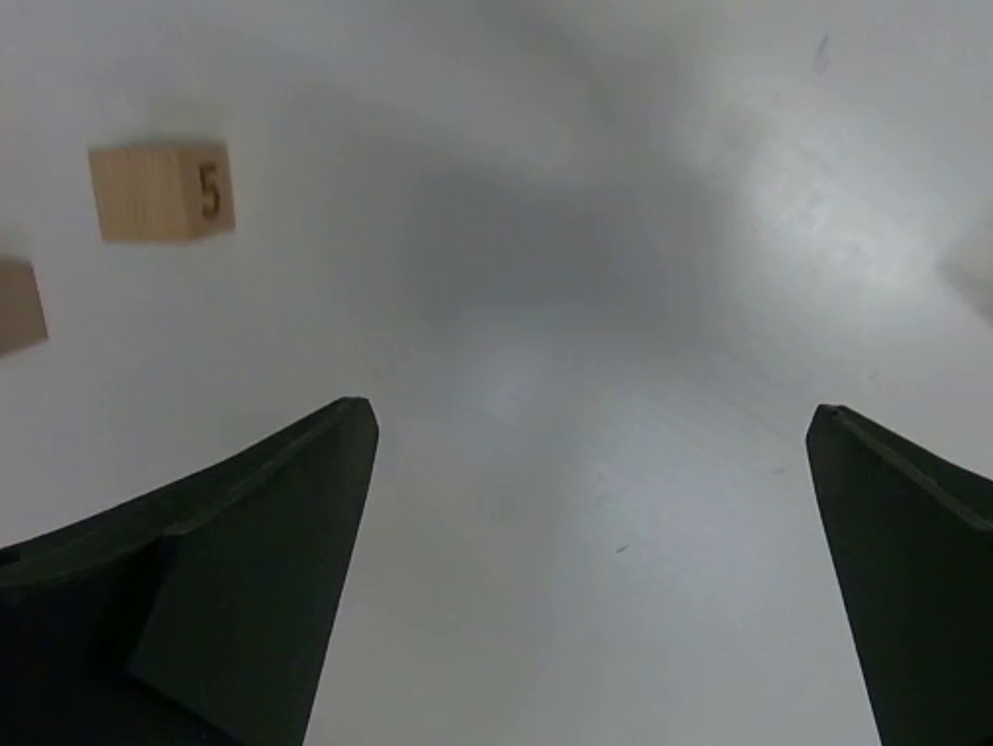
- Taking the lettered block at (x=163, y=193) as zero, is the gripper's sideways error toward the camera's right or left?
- right
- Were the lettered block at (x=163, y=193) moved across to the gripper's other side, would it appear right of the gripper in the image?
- yes
